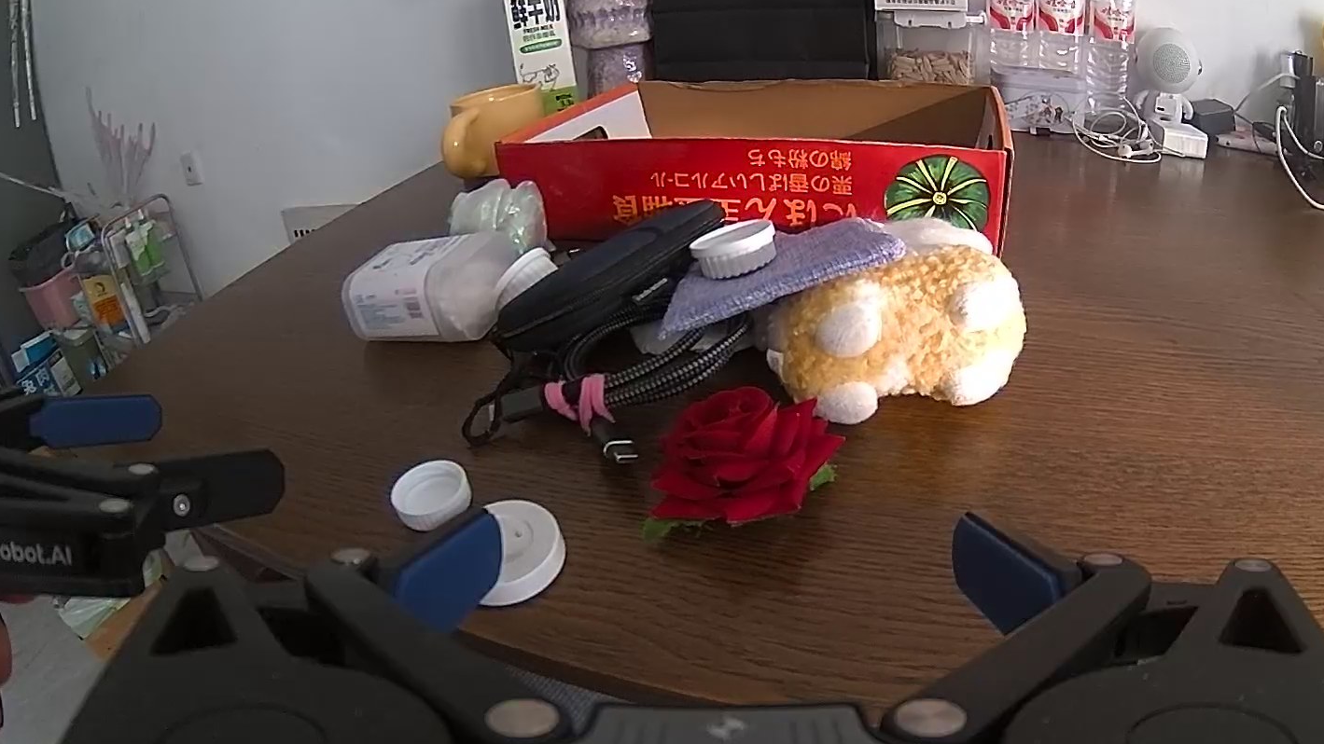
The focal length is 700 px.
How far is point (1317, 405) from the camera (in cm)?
23.9
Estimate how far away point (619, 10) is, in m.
0.749
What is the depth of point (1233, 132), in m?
0.645
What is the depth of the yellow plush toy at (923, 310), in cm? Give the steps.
Physical size ≈ 10.2 cm
Edge pixels: (757, 337), (1020, 295)
Apparent size = √((1020 − 757)² + (337 − 295)²) = 266 px
Distance = focal length × physical size ÷ apparent size = 700 × 10.2 ÷ 266 = 26.8 cm
